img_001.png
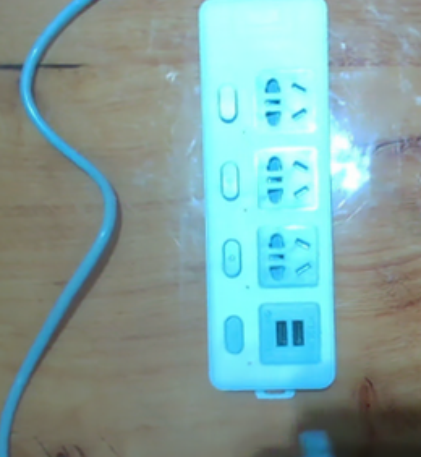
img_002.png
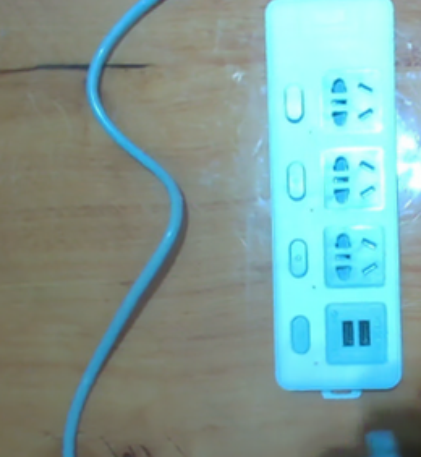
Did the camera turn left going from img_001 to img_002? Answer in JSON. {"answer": "yes"}
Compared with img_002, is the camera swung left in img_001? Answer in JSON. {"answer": "no"}
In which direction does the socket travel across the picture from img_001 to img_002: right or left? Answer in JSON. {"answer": "right"}
